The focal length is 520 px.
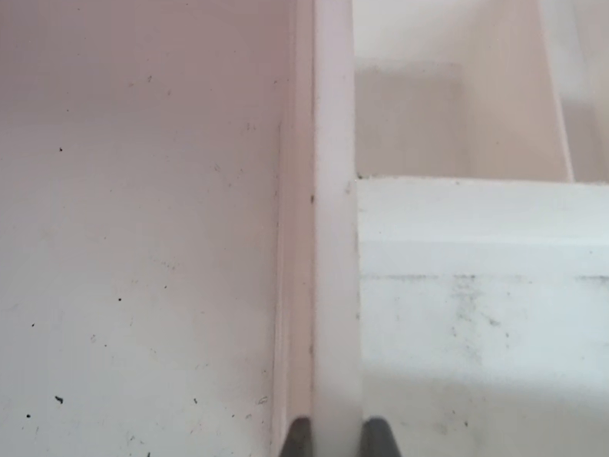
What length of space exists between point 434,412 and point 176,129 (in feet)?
0.938

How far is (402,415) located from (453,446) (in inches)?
0.67

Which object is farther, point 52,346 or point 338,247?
point 52,346

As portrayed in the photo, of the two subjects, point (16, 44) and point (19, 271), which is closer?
point (19, 271)

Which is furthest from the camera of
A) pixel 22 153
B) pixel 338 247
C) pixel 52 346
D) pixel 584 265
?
pixel 22 153

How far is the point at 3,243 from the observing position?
1.161 ft

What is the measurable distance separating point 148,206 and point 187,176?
1.30 inches

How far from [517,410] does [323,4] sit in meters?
0.124

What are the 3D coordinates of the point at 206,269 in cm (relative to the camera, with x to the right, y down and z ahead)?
(-6.6, 2.4, 36.1)

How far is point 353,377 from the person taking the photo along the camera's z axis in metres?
0.093

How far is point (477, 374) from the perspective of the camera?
0.160 meters

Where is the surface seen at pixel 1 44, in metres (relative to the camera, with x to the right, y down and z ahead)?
(-0.225, -0.130, 0.385)

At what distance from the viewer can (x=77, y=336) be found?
345 millimetres

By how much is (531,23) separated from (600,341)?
3.84 inches

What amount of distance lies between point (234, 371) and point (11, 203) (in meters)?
0.183

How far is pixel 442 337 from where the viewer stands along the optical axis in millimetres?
161

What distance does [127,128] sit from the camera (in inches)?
14.89

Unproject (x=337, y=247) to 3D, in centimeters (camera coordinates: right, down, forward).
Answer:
(0.6, 0.3, 9.8)

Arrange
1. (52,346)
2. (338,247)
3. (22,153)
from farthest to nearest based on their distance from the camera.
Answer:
(22,153), (52,346), (338,247)

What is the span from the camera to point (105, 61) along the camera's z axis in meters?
0.388

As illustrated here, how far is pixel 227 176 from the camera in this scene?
1.233 ft

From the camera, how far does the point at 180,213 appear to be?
14.45 inches

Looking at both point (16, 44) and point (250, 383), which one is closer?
point (250, 383)
